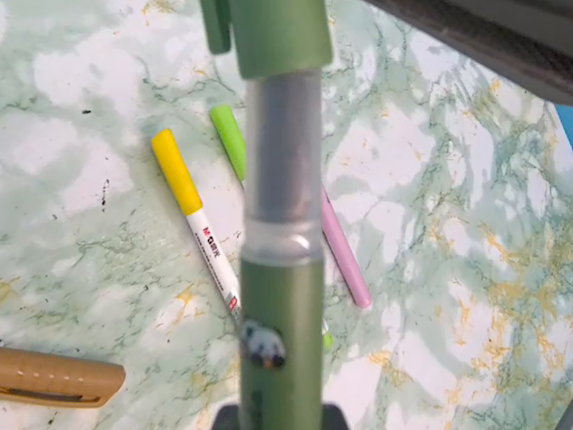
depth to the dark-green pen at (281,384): 7.7 centimetres
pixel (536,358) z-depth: 49.6 centimetres
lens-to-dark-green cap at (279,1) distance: 6.9 centimetres
